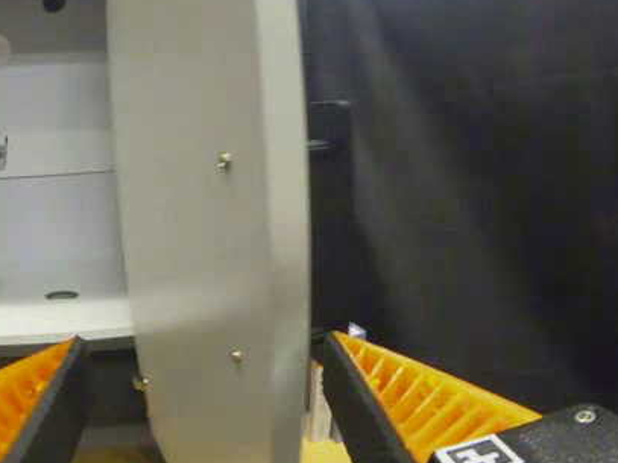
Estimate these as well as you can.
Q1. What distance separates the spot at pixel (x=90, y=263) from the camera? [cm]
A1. 69.5 cm.

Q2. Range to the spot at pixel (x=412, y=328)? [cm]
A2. 131.1 cm.

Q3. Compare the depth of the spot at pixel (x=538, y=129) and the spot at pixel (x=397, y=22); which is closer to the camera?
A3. The spot at pixel (x=538, y=129).

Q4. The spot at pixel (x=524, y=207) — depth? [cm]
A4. 102.0 cm.

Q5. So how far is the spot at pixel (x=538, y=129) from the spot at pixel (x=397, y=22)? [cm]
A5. 56.3 cm.

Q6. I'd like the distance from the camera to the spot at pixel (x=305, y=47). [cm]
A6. 155.3 cm.

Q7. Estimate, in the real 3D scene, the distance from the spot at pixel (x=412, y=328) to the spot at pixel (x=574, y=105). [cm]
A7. 75.9 cm.

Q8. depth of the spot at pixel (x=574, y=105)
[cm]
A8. 85.8 cm.

